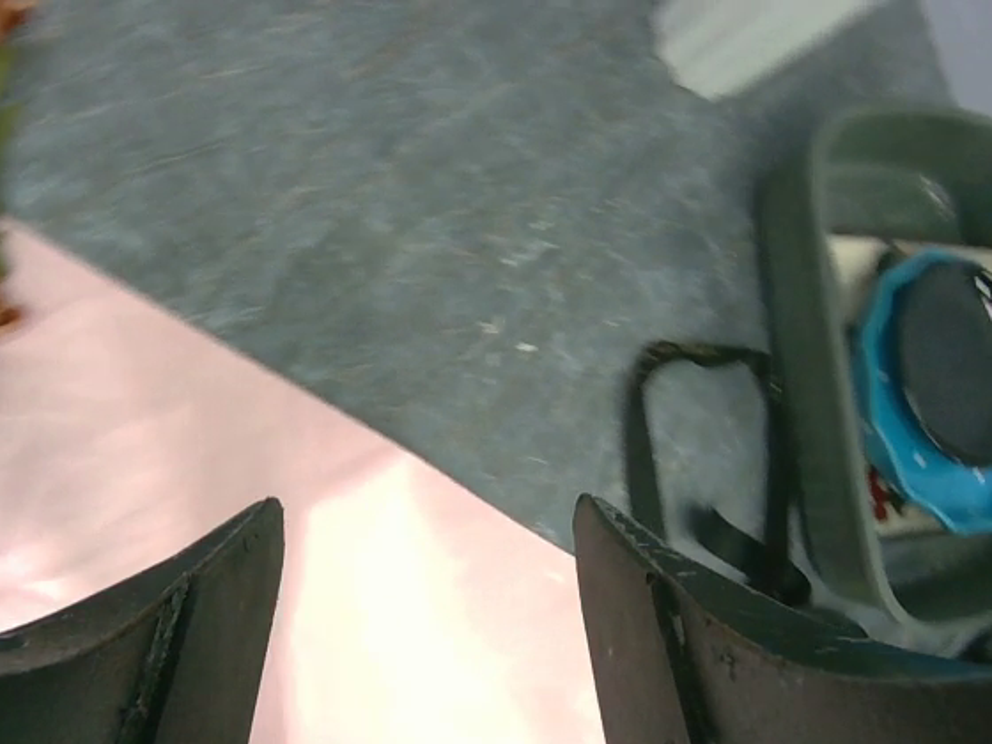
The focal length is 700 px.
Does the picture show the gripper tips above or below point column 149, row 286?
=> below
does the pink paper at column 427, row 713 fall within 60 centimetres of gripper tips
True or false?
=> true
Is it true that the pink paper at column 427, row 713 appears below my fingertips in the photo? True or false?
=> true
